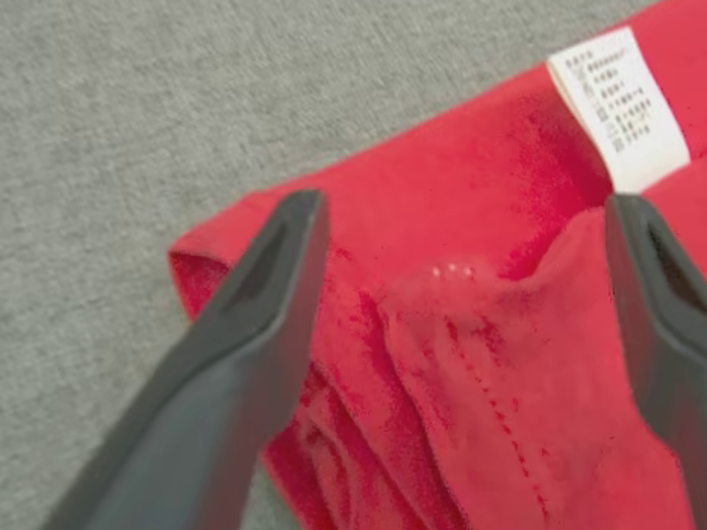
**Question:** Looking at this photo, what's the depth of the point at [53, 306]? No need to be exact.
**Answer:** roughly 0.14 metres

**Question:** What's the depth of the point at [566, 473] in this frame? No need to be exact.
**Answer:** roughly 0.14 metres

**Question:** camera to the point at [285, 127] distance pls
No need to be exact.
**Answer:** roughly 0.16 metres

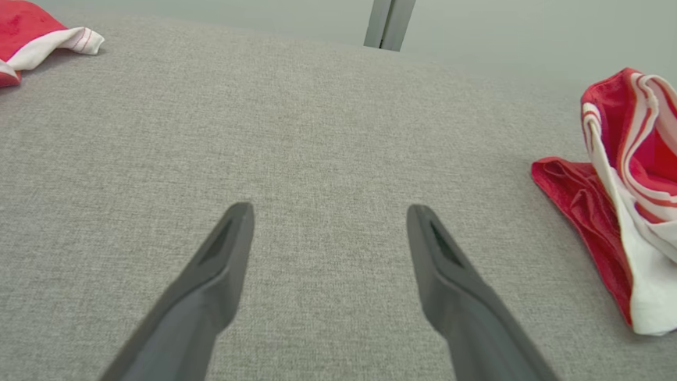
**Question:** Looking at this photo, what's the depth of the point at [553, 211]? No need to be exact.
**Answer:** roughly 0.25 metres

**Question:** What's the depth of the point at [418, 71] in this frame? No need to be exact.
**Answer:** roughly 0.40 metres

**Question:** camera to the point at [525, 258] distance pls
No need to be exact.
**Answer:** roughly 0.22 metres

